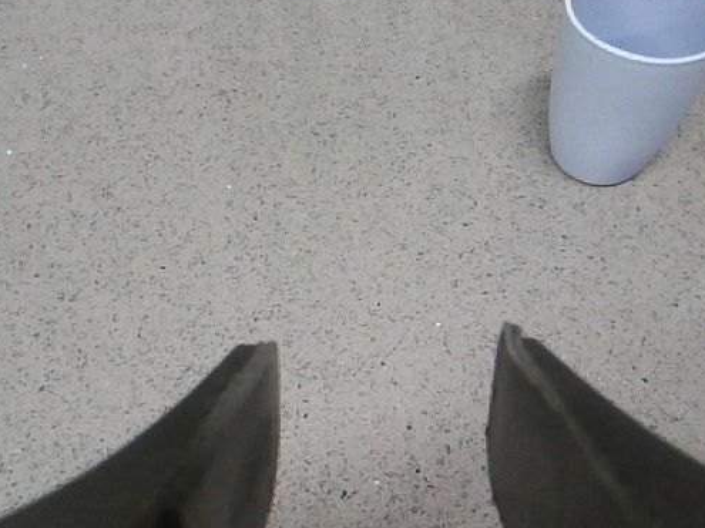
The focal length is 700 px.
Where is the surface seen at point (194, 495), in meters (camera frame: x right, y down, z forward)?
(-0.018, 0.026, 0.081)

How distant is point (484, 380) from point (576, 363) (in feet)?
0.15

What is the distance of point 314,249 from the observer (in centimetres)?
37.9

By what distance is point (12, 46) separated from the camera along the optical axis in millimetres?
475

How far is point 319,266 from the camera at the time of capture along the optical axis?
37.3 cm

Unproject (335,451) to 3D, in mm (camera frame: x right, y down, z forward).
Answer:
(-7, 84, 322)

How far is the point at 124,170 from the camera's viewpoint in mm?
414

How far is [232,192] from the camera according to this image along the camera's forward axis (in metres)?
0.40

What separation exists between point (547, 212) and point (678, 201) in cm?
7.4

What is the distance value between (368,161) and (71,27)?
0.24 metres

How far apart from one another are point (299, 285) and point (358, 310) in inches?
1.35

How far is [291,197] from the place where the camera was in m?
0.40

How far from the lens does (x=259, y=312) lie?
1.182ft

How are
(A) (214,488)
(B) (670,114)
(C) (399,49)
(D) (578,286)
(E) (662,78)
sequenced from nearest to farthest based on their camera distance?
(A) (214,488) → (E) (662,78) → (B) (670,114) → (D) (578,286) → (C) (399,49)

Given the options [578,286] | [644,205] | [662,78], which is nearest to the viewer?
[662,78]

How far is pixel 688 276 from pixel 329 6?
0.972ft

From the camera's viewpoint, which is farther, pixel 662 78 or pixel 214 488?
pixel 662 78

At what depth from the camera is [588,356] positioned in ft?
1.11

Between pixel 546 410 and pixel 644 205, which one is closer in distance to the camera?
pixel 546 410

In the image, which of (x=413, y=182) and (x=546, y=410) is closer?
(x=546, y=410)

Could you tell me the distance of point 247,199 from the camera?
39.9 cm

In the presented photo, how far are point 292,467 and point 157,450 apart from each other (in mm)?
245

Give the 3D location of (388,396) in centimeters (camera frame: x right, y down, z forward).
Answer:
(1.7, 6.2, 33.4)
